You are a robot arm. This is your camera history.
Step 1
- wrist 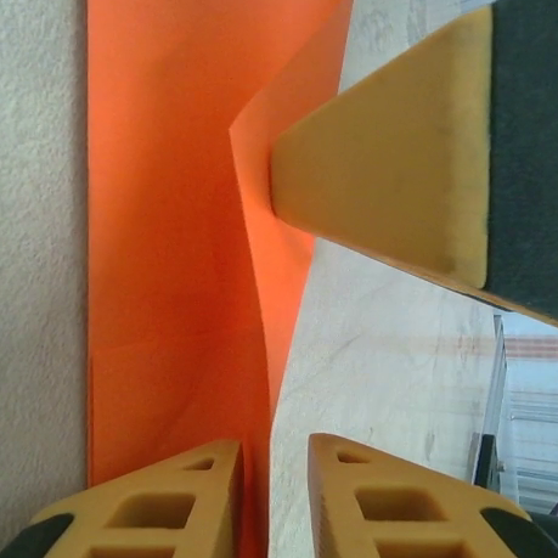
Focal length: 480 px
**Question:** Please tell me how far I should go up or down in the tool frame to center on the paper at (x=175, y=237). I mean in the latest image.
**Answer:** 37 mm up.

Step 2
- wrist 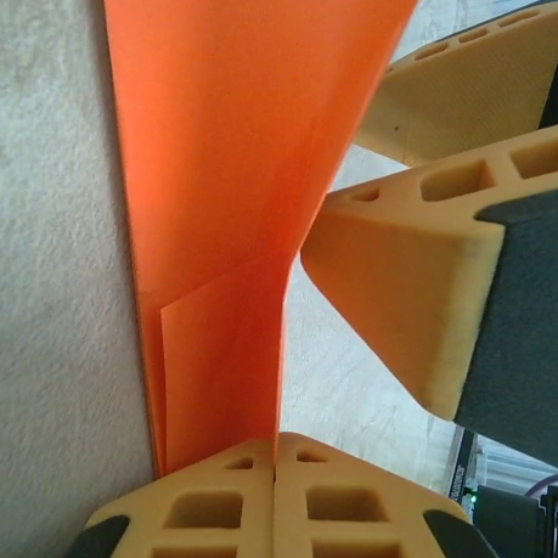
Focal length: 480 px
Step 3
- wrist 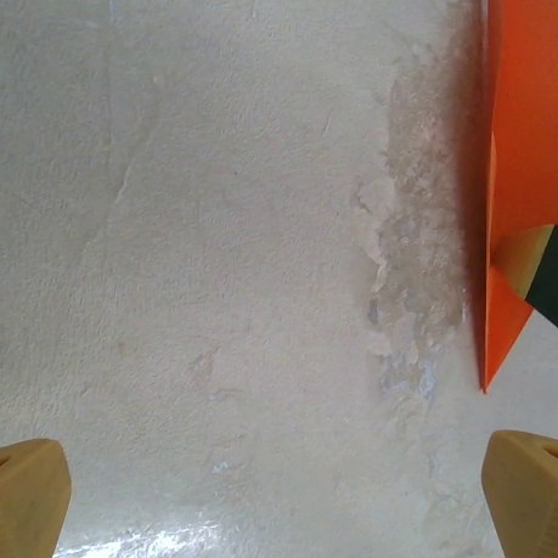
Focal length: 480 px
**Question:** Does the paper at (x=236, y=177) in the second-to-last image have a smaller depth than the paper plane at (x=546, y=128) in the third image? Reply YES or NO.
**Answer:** YES.

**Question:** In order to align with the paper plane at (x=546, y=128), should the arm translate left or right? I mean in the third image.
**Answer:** Right.

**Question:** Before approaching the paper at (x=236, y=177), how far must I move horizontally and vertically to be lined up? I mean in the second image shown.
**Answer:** 6 mm left, 53 mm up.

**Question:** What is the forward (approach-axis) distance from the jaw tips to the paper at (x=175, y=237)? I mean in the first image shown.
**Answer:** ~23 mm.

